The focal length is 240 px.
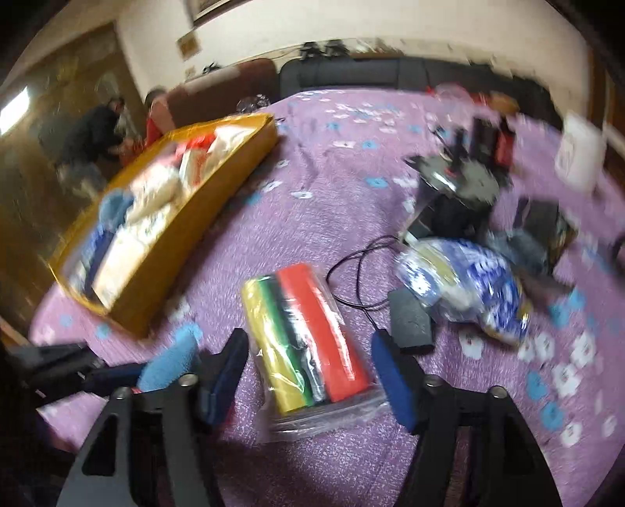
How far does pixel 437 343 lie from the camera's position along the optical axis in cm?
11.3

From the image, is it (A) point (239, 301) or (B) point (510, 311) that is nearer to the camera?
(B) point (510, 311)

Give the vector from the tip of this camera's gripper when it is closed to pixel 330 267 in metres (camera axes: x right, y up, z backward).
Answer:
(0.014, 0.037, -0.030)

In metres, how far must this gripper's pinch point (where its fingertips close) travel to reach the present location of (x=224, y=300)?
0.067

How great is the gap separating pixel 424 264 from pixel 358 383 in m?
0.068

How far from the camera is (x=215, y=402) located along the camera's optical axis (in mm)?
68

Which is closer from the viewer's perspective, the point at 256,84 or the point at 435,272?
the point at 435,272

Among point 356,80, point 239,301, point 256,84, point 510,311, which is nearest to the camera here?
point 510,311

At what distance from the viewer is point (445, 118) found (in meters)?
0.315

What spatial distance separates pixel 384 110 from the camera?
1.196 feet

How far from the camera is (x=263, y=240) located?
0.618 feet

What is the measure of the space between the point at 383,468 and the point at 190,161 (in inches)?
12.43

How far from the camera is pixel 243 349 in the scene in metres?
0.105

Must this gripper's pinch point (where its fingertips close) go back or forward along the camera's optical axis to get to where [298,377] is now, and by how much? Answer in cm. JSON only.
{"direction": "back", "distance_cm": 2.9}

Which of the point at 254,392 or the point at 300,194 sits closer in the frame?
the point at 254,392

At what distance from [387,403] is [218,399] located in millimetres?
79

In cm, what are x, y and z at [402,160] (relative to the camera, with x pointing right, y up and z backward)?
(10.2, 11.9, -22.9)

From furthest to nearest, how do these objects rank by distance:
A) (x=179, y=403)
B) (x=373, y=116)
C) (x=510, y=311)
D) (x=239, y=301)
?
(x=373, y=116)
(x=239, y=301)
(x=510, y=311)
(x=179, y=403)

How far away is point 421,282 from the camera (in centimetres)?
10.9

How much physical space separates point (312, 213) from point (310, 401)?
0.474 feet

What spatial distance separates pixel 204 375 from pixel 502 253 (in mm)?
165

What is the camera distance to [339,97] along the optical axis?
1.534 feet

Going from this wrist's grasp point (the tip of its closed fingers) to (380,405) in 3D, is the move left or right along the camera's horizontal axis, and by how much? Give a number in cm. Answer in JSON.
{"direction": "right", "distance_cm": 3.4}

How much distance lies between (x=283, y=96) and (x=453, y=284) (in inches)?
66.52

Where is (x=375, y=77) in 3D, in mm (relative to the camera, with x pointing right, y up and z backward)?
(380, 1085, -989)

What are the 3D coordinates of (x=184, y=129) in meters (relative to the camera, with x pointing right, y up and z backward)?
(-0.218, 0.247, -0.330)

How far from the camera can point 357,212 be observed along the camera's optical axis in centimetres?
18.7
